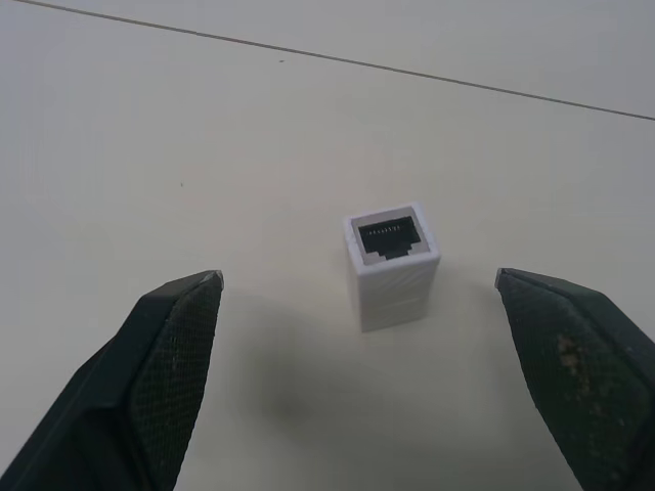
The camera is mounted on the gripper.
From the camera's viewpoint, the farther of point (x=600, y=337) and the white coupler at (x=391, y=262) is the white coupler at (x=391, y=262).
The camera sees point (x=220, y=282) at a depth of 0.100 m.
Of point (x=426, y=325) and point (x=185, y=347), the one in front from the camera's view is point (x=185, y=347).
